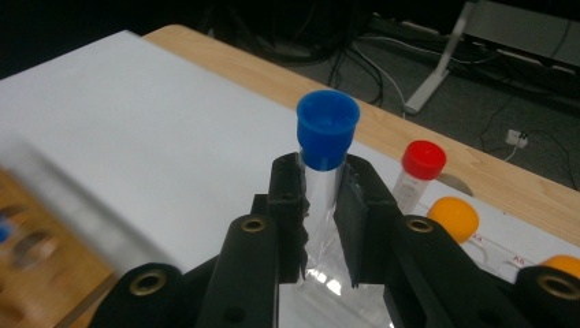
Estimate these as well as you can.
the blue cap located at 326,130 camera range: 6.4 cm
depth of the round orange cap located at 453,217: 13.7 cm
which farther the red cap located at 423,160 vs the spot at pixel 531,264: the spot at pixel 531,264
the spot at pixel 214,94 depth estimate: 39.3 cm
